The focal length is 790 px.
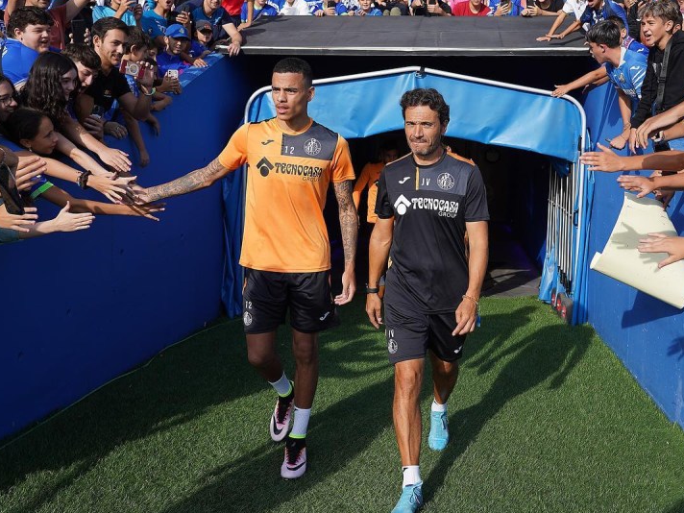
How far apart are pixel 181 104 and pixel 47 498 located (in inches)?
169

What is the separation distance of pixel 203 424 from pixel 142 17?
4.49m

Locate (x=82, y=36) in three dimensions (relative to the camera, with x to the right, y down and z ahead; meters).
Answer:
(-2.62, -2.22, 8.08)

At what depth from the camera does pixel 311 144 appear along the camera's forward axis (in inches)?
180

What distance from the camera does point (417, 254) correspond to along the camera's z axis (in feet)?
14.5

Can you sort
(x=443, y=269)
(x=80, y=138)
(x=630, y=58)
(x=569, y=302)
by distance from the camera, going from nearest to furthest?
(x=443, y=269)
(x=80, y=138)
(x=630, y=58)
(x=569, y=302)

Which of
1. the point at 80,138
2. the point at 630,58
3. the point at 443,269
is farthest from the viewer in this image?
the point at 630,58

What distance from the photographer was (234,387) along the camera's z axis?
6.11 metres

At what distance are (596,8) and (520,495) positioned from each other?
5.42 metres

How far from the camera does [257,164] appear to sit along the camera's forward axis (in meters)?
4.58

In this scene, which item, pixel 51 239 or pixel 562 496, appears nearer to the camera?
pixel 562 496

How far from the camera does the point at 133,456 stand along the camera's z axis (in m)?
4.85

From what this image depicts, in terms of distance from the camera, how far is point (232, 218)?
866cm

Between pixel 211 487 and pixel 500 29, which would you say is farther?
pixel 500 29

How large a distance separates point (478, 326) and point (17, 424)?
13.9ft

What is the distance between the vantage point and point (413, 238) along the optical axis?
4.44 meters

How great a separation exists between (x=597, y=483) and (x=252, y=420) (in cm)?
229

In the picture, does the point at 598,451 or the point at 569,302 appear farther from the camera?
the point at 569,302

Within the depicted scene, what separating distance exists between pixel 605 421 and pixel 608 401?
1.29 feet

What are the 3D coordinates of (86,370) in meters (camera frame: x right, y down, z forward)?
(-1.85, 0.83, 5.88)

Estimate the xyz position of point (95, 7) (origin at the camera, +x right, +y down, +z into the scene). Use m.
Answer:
(-2.53, -2.56, 8.22)

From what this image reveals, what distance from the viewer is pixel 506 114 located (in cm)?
815

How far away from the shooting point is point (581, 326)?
7863 millimetres
